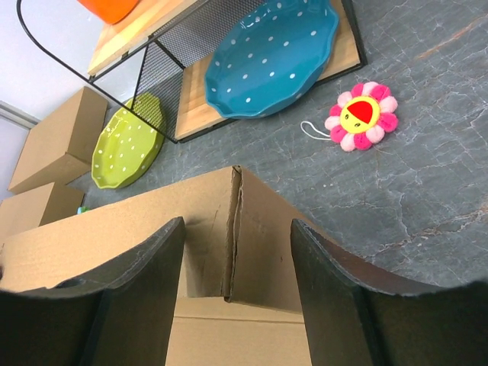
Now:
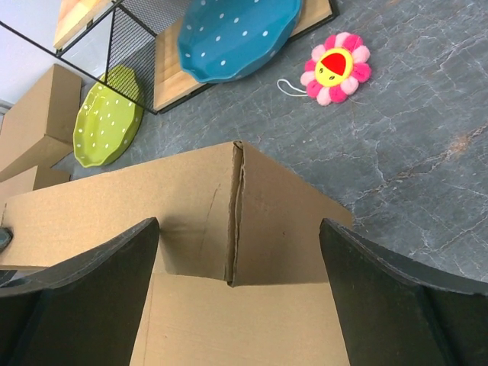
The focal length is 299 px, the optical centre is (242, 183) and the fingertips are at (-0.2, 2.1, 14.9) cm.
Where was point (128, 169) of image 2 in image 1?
[141, 195]
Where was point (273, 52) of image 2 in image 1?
[299, 94]
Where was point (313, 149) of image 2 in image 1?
[334, 195]
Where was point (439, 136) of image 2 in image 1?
[469, 195]
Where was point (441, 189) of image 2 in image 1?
[471, 251]
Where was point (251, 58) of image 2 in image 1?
[277, 98]
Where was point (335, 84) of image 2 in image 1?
[360, 131]
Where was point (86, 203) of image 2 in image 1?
[88, 236]
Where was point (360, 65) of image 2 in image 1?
[387, 114]
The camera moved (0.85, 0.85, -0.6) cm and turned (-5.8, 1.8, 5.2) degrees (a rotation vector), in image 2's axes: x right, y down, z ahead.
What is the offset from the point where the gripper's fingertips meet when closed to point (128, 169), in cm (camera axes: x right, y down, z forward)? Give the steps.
In image 1: (141, 195)
Lens distortion: small
Corrected for the turn = (141, 195) rotated by (5.8, -1.8, -5.2) degrees = (131, 174)
Shift in y = 174 - 169 = 5 px, too small to triangulate
Estimated depth: about 17.7 cm
Right of the camera = (x - centre x) * depth / focal length = (128 - 242) * 17.7 / 299 = -6.7 cm
Down from the camera = (y - centre y) * depth / focal length = (169 - 183) * 17.7 / 299 = -0.8 cm
Offset = (right, down, depth) - fingertips = (-6.7, -0.8, 17.7) - (-0.2, 2.1, 14.9) = (-6.5, -2.9, 2.8) cm
Between the fingers? no
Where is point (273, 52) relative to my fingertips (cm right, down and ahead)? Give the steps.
In image 1: (299, 94)
Lens distortion: small
Corrected for the turn = (299, 94) rotated by (5.8, -1.8, -5.2) degrees = (281, 56)
Shift in x = 281 - 273 = 8 px, too small to triangulate
Estimated depth: about 33.4 cm
Right of the camera: about 3.5 cm
Down from the camera: about -14.8 cm
Offset = (right, down, depth) - fingertips = (3.5, -14.8, 33.4) - (-0.2, 2.1, 14.9) = (3.7, -16.9, 18.5) cm
Between the fingers? no
